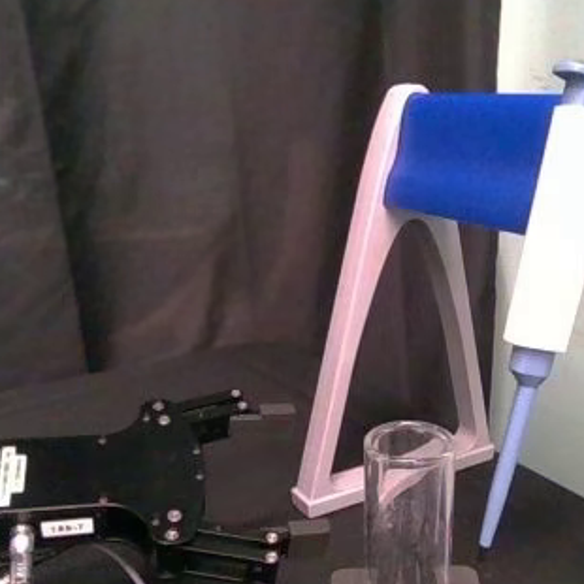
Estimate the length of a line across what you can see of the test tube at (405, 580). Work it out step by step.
Real span ≈ 1.6 cm
Opposite edges: (367, 581), (450, 580)
Span in pixels = √((450 - 367)² + (581 - 580)²) = 83 px
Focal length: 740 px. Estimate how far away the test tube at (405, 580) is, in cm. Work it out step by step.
Depth = focal length × real span / span in pixels = 740 × 1.6 / 83 = 14.3 cm
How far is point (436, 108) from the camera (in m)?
0.425
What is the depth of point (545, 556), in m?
0.471
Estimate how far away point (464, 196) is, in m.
0.403
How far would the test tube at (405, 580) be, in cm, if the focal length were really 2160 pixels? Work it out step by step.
Depth = focal length × real span / span in pixels = 2160 × 1.6 / 83 = 41.6 cm
